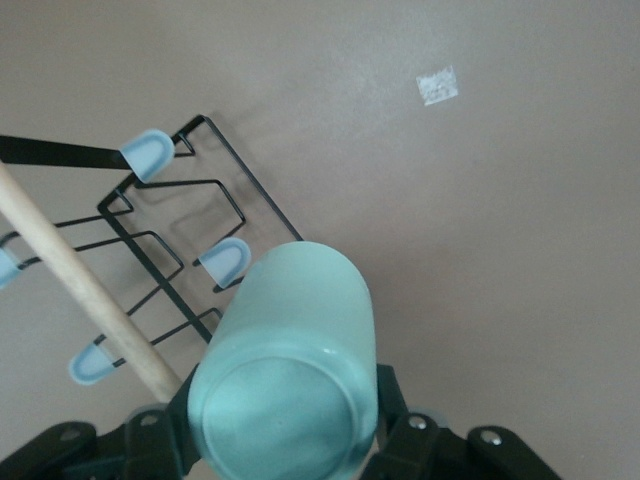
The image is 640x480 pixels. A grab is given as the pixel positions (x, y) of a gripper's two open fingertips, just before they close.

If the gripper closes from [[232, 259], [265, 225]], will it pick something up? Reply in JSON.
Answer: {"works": false, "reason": "finger_hits_object"}

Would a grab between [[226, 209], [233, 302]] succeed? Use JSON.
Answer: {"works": true}

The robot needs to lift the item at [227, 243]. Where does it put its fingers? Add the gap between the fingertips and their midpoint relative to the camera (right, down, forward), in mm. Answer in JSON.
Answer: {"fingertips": [[219, 227], [255, 282]], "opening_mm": 53, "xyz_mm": [-69, 11, 316]}

